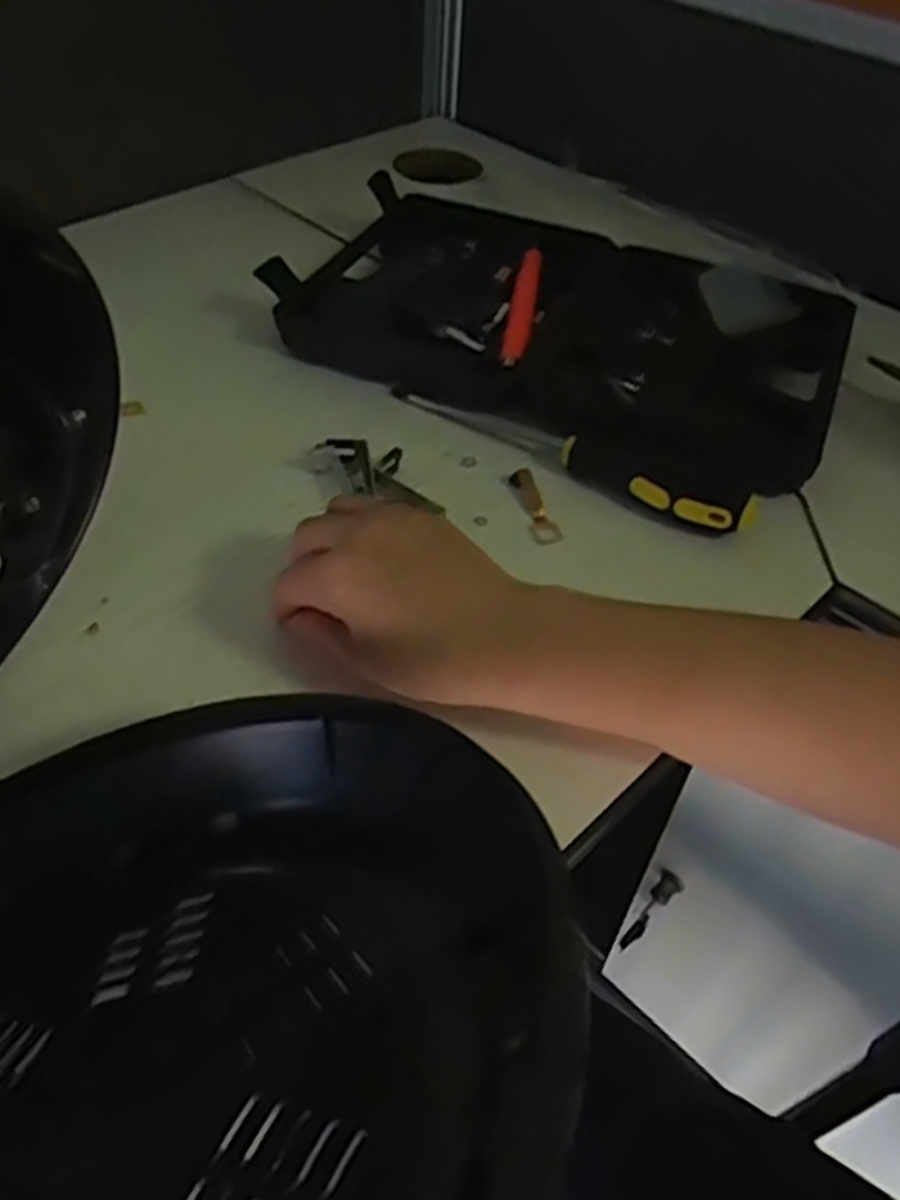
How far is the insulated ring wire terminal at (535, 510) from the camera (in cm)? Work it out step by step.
Edge pixels: (515, 470), (551, 543)
Actual size: about 4.4 cm
Size in pixels = sqrt((551 - 515)^2 + (543 - 470)^2) = 81 px
Focal length: about 890 px
Depth = focal length * actual size / size in pixels = 890 * 4.4 / 81 = 48.3 cm
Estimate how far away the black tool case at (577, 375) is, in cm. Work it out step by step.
Edge pixels: (256, 270), (831, 425)
Actual size: about 38.7 cm
Size in pixels = sqrt((831 - 256)^2 + (425 - 270)^2) = 596 px
Depth = focal length * actual size / size in pixels = 890 * 38.7 / 596 = 57.8 cm
